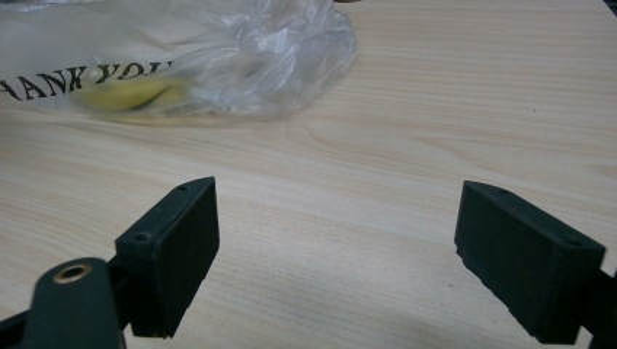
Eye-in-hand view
the spot at column 47, row 218 observed depth (millimetres) ... 167
bag (x, y) ... column 219, row 58
